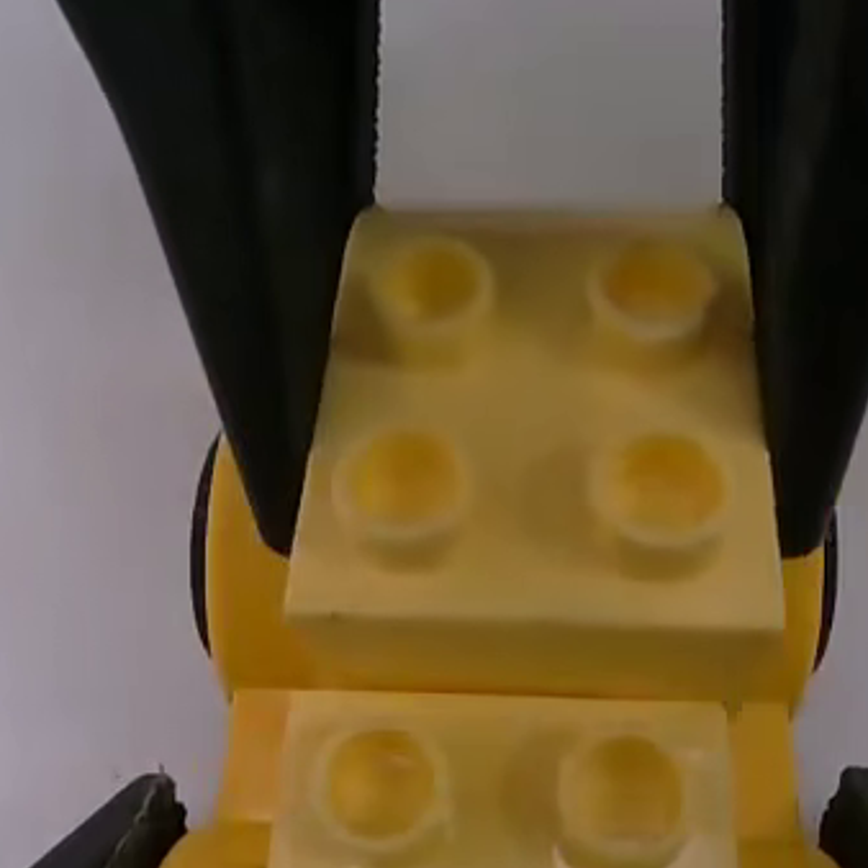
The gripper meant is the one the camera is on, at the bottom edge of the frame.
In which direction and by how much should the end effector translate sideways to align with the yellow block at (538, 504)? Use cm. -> 0.4 cm right
